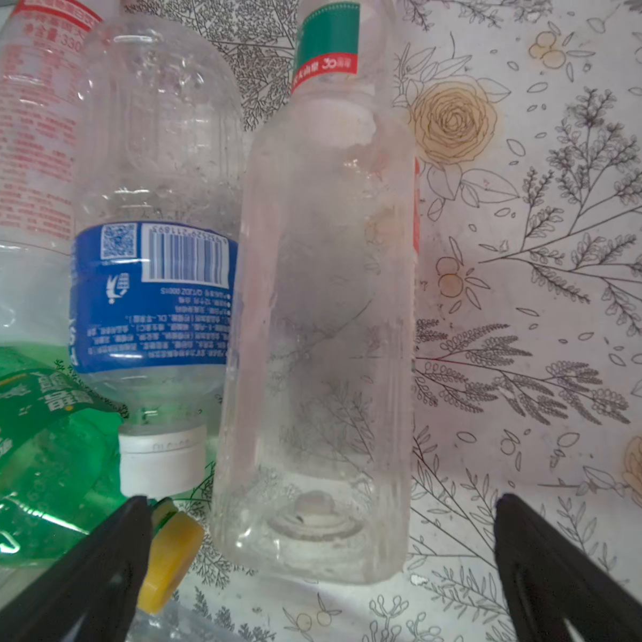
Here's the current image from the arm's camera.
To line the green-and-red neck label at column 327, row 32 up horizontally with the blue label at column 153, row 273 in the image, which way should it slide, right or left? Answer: left
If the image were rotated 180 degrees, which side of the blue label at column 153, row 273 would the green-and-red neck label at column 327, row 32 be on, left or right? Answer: left
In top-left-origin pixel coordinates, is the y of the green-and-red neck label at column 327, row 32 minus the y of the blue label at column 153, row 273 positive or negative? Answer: negative
